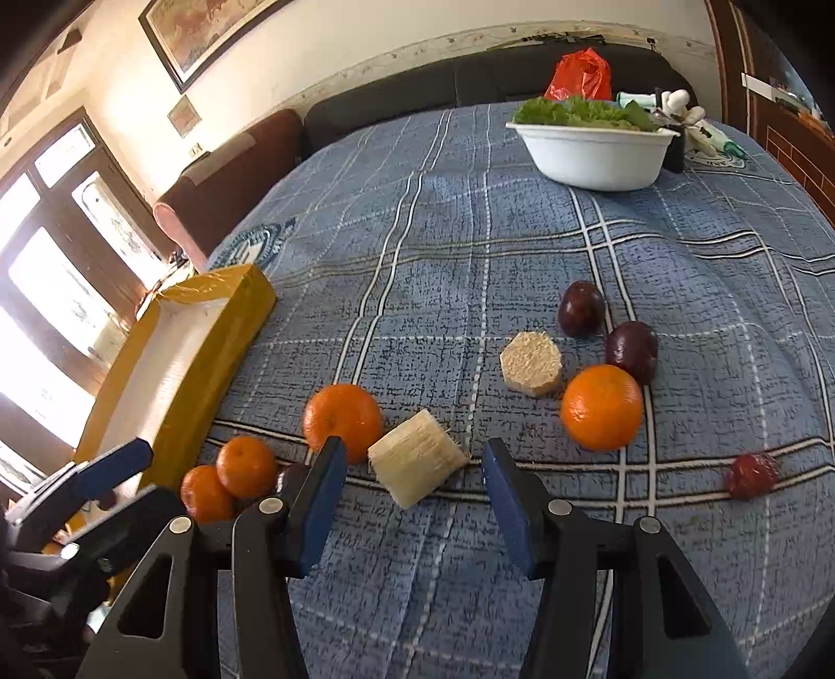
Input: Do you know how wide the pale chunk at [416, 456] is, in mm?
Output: Something like 32 mm.
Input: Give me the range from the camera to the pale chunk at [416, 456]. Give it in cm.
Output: Maybe 11.8 cm.
